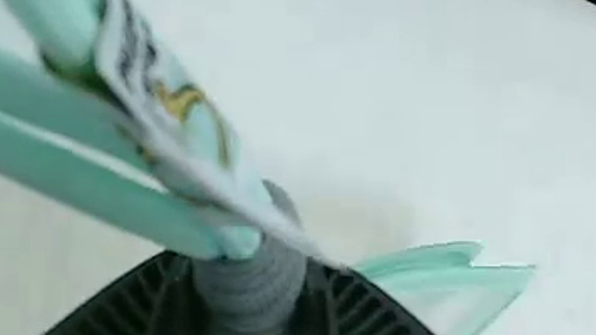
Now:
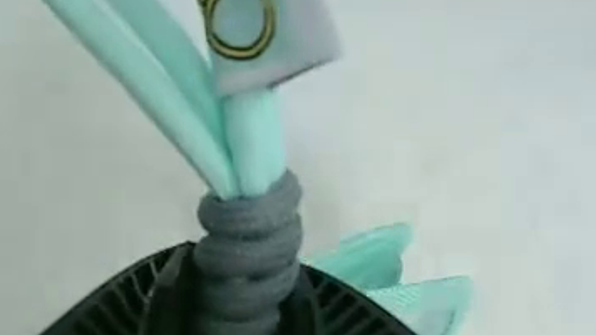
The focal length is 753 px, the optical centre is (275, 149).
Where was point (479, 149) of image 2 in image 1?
[556, 227]
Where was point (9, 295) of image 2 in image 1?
hidden
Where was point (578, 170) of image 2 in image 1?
out of view
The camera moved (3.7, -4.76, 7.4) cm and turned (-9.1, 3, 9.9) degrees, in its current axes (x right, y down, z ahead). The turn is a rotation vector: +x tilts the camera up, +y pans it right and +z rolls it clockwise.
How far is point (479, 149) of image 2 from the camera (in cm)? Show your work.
Match in image 1: (556, 227)
Lens distortion: small
Corrected for the turn = (556, 227) rotated by (9.1, -3, -9.9) degrees = (511, 62)
Parallax in y = 62 - 149 = -87 px
Pixels from centre = 62 - 149 = -87 px
Depth = (focal length * move down - pixels from centre * move ahead) / parallax = (753 * (-4.76) - (-87) * 7.4) / (-87) = (-3584.28 - (-643.8)) / (-87) = -2940.48 / (-87) = 33.8 cm
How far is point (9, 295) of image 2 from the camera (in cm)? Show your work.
Match in image 1: hidden, so can't triangulate
Depth: about 31.4 cm
